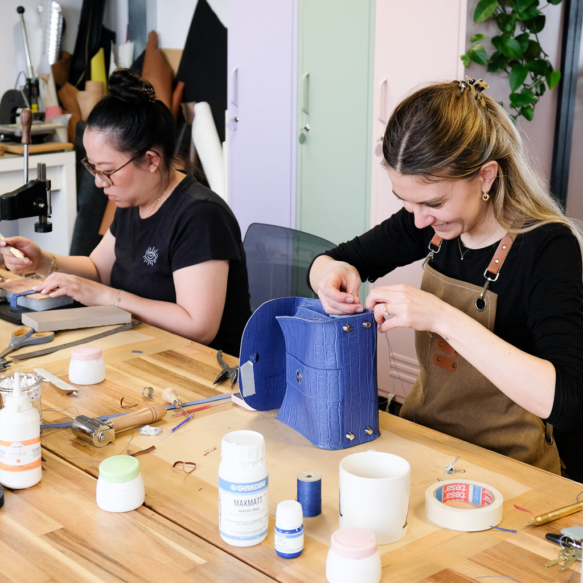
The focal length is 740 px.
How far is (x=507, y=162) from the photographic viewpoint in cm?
146

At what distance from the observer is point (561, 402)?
4.16 ft

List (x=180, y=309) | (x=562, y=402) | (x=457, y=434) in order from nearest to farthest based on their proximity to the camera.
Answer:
(x=562, y=402)
(x=457, y=434)
(x=180, y=309)

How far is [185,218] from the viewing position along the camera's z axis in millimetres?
2041

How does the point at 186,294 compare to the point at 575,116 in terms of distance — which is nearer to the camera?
the point at 186,294

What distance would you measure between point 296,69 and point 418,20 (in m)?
0.67

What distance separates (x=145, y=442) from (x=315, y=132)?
2205 millimetres

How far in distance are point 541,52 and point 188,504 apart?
233cm

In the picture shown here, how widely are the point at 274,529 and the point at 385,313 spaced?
0.46 m

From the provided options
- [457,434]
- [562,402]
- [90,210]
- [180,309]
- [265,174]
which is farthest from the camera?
[90,210]

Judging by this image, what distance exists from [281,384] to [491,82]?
1.81 m

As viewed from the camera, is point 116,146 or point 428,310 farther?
point 116,146

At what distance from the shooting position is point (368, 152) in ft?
10.2

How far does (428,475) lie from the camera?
1.21 metres

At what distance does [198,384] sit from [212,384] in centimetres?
3

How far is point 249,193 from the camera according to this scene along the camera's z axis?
141 inches

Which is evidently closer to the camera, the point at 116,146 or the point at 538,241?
the point at 538,241

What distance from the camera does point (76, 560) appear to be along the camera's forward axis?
0.97 metres

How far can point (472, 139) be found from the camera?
4.60 feet

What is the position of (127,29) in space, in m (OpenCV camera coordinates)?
(-0.97, -1.54, 4.37)

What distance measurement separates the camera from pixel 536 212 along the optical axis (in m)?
1.50

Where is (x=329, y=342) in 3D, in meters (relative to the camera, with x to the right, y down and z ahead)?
(0.06, 0.09, 1.27)

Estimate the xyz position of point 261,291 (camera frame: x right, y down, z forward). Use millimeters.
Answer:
(-94, -1, 2301)
